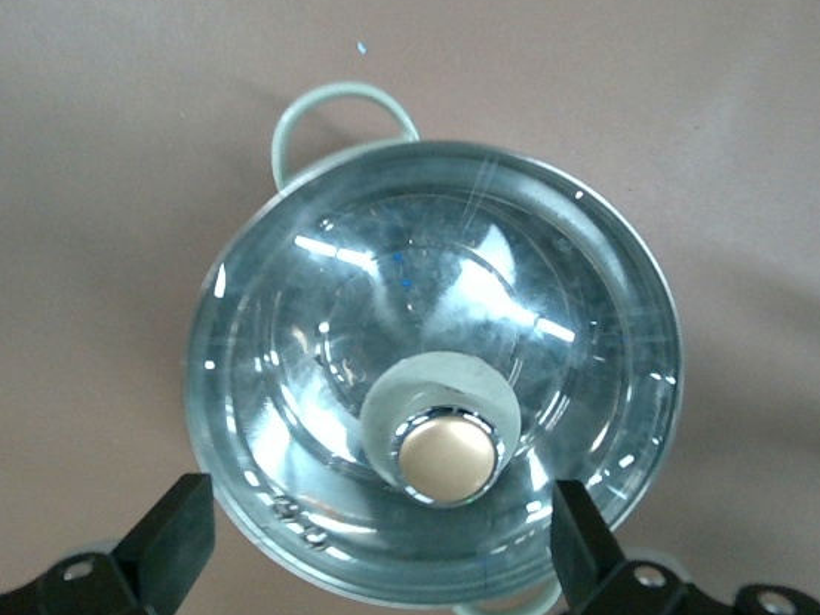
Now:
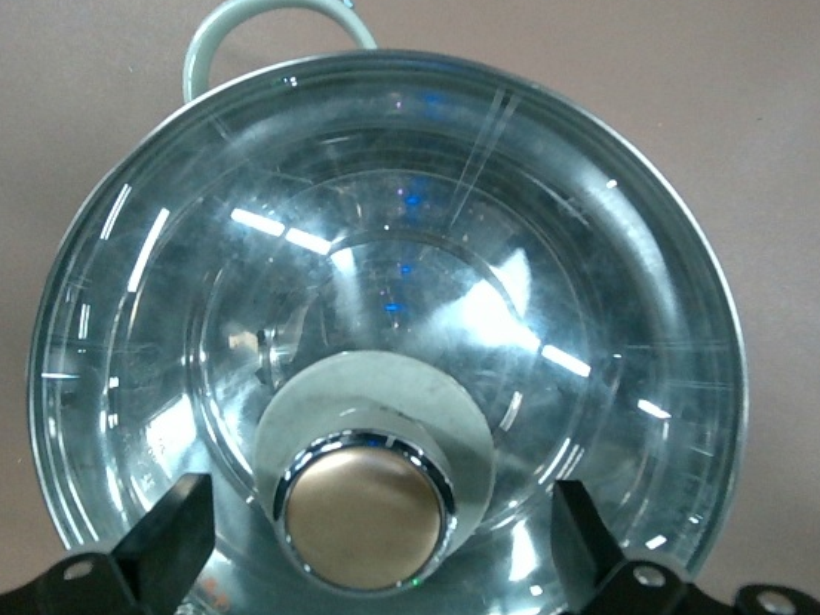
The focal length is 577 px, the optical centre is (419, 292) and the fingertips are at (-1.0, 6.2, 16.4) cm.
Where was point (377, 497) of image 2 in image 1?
[454, 446]
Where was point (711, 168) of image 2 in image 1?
[659, 169]
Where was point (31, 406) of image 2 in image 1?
[189, 418]
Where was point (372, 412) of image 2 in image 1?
[441, 392]
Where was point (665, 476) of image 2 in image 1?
[631, 411]
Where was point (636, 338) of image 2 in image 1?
[607, 310]
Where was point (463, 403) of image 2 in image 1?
[499, 380]
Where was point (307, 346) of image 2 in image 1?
[354, 334]
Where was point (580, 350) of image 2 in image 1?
[565, 322]
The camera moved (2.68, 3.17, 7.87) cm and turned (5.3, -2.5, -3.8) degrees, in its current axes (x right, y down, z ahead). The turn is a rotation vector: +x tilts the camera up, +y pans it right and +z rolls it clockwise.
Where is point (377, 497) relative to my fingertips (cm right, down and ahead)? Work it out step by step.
Same point in image 1: (454, 446)
Lens distortion: small
With the camera's turn undone = (454, 446) rotated by (-5.3, 2.5, 3.8) degrees = (468, 508)
Disparity in x = 468 - 377 = 91 px
Pixels from centre = 468 - 419 = 49 px
Depth = (focal length × move right - pixels from centre × move ahead) / disparity = (577 × 2.68 - 49 × 7.87) / 91 = (1546.36 - 385.63) / 91 = 1160.73 / 91 = 12.8 cm
Right of the camera = (x - centre x) × depth / focal length = (377 - 419) × 12.8 / 577 = -0.9 cm
Down from the camera = (y - centre y) × depth / focal length = (497 - 292) × 12.8 / 577 = 4.5 cm
From the fingertips = (right, down, depth) - fingertips = (-0.9, 4.5, 12.8) - (-1.0, 6.2, 16.4) = (0.1, -1.7, -3.6) cm
Between the fingers? no
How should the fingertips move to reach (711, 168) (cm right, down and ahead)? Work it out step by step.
Same point in image 1: (659, 169)
Lens distortion: small
With the camera's turn undone = (659, 169) rotated by (-5.3, 2.5, 3.8) degrees = (691, 239)
Disparity in y = 239 - 168 = 71 px
Pixels from centre = 239 - 292 = -53 px
Depth = (focal length × move down - pixels from centre × move ahead) / disparity = (577 × 3.17 - (-53) × 7.87) / 71 = (1829.09 - (-417.11)) / 71 = 2246.2 / 71 = 31.6 cm
Right of the camera ≈ 16.1 cm
Down from the camera ≈ -6.9 cm
From the fingertips = (right, down, depth) - fingertips = (16.1, -6.9, 31.6) - (-1.0, 6.2, 16.4) = (17.1, -13.1, 15.2) cm
Between the fingers? no
